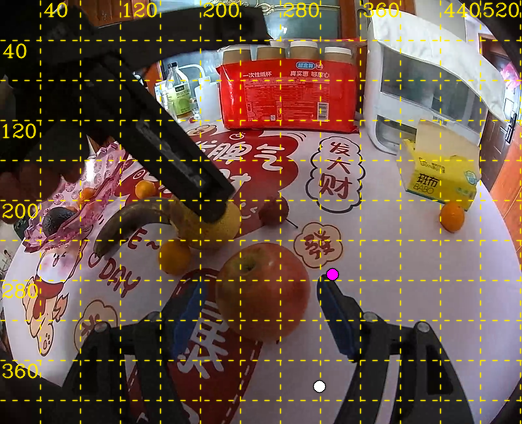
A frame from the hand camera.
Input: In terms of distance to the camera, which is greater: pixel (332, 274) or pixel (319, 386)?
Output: Pixel (332, 274).
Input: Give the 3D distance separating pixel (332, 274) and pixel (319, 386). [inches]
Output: ~4 in.
